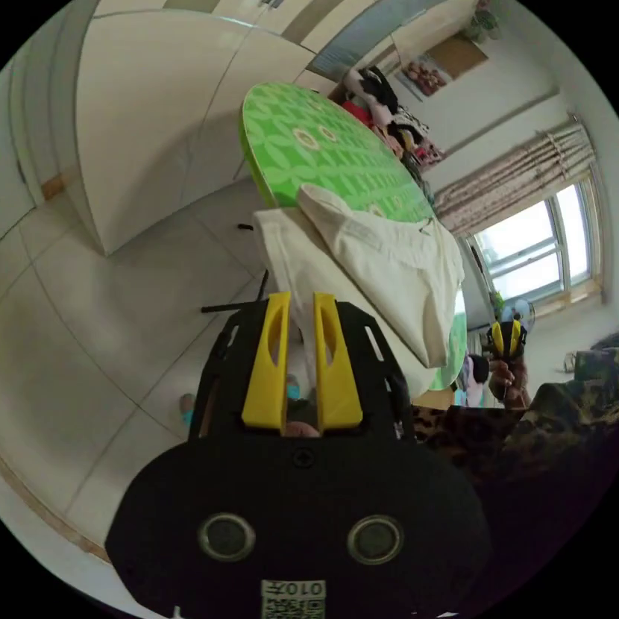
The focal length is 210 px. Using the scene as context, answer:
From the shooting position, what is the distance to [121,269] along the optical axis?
96.8cm

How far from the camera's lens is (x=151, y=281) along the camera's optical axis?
3.578 feet

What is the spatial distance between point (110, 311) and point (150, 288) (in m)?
0.30

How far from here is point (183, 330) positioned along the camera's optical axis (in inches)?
46.35

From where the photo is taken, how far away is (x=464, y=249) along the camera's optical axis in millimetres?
2443

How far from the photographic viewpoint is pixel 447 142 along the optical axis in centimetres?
169.6

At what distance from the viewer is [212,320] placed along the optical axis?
130.5 centimetres

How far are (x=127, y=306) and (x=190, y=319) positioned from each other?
1.373ft

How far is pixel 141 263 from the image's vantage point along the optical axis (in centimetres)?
105.6

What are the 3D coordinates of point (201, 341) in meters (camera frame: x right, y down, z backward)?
(-0.692, 0.211, -1.236)

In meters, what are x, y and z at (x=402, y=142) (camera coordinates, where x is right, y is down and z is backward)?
(1.012, -1.718, -1.643)

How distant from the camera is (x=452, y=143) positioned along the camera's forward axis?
5.486 feet

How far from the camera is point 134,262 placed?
102.8 cm

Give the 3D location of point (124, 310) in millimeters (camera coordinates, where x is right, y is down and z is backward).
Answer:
(-1111, 22, -962)
